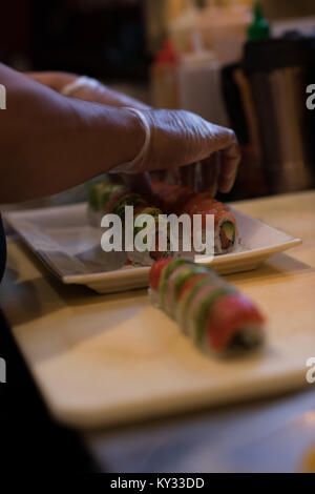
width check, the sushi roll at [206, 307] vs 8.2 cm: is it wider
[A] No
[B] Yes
[A] No
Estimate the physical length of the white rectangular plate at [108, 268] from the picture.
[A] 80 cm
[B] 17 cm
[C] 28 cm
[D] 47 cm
[C] 28 cm
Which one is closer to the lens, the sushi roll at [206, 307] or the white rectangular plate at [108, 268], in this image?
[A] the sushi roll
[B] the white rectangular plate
[A] the sushi roll
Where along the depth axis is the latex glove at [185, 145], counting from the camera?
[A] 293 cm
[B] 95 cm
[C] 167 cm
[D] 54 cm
[B] 95 cm
